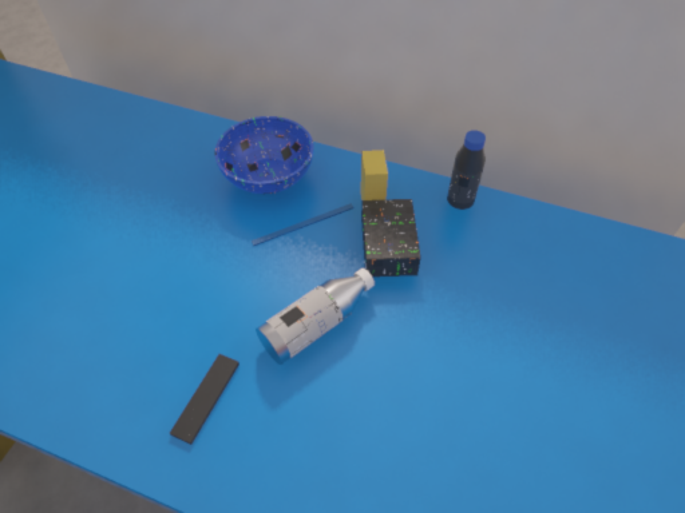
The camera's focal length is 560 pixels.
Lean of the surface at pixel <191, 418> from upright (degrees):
90
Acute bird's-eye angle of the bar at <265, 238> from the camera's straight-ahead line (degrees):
64
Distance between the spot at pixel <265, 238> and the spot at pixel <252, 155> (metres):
0.18
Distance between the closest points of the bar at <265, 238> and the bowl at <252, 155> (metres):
0.06
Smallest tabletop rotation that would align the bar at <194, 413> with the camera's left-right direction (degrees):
66
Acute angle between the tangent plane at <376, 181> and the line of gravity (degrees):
2
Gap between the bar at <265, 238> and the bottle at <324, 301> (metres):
0.14
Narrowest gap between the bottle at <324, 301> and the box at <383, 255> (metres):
0.01
